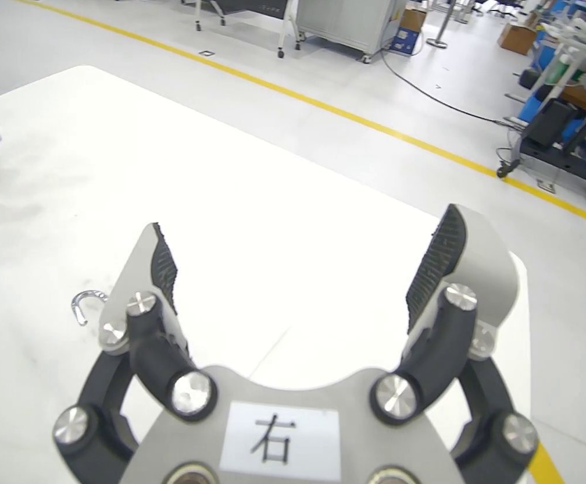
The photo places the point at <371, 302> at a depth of 13.9 inches.
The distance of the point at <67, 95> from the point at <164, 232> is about 17.8 inches.
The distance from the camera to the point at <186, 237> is 14.5 inches.
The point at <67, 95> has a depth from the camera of 20.6 inches.
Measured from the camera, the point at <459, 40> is 141.8 inches away.
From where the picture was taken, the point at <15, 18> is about 97.6 inches away.
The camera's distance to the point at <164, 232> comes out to 14.5 inches.
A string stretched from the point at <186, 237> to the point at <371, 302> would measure 9.8 inches.
